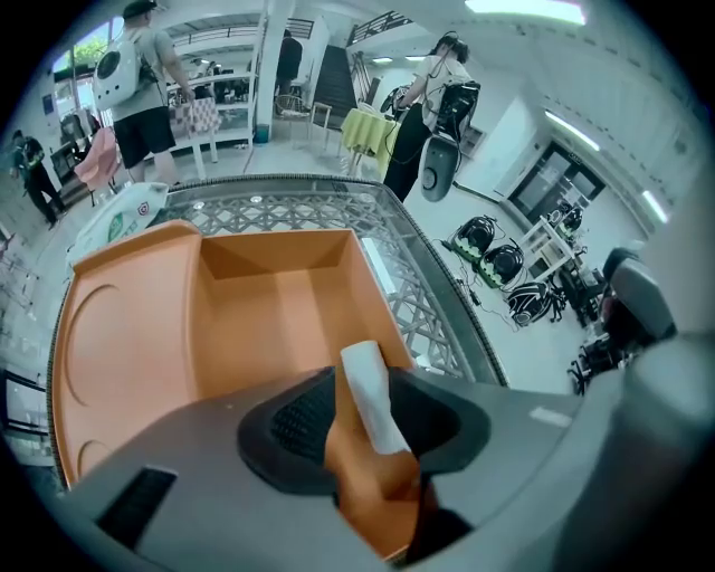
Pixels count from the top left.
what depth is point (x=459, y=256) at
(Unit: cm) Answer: 153.0 centimetres.
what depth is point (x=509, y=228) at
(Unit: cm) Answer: 293.6 centimetres.
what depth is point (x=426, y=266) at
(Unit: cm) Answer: 26.5 centimetres.
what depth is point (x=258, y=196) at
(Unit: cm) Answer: 25.0 centimetres.
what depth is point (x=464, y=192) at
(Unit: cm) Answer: 299.3 centimetres.
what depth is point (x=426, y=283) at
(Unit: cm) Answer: 24.8 centimetres.
